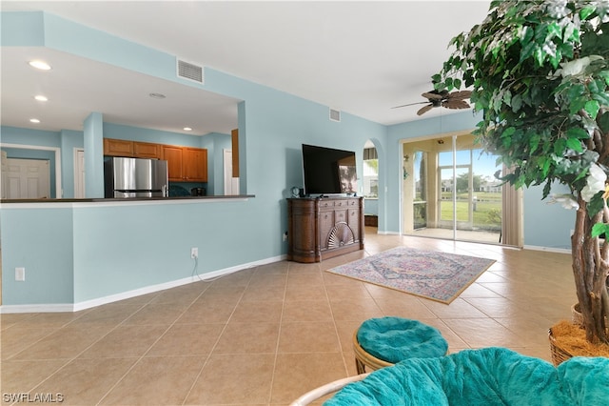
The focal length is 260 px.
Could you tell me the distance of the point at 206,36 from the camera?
2.67 meters

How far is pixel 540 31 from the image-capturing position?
0.77 metres

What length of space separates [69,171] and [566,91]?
23.5 ft

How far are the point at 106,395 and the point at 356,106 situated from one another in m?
5.04

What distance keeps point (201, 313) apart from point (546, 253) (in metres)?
5.33

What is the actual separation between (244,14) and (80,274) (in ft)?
9.40

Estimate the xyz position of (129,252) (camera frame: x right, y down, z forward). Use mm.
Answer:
(-1865, 523, 2820)

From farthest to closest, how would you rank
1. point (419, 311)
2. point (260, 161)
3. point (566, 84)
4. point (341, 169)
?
point (341, 169)
point (260, 161)
point (419, 311)
point (566, 84)

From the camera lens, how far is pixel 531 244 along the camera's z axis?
4.75 metres

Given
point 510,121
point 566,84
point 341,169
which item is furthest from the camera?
point 341,169

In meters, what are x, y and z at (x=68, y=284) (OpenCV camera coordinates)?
(-2.25, 0.77, 2.51)

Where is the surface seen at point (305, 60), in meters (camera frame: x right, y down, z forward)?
(0.02, -1.72, 3.20)

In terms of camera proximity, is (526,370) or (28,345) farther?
(28,345)

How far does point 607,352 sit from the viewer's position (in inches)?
39.2

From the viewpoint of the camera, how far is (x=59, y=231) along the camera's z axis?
8.26 feet

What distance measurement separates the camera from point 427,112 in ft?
18.4

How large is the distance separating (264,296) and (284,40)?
268 cm

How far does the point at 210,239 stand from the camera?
342 cm

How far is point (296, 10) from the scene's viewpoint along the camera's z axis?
7.52 feet

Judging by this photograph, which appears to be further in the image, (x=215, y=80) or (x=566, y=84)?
(x=215, y=80)

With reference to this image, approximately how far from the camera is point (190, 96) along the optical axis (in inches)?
141

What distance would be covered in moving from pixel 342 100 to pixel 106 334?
4450 millimetres

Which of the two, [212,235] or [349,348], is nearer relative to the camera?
[349,348]
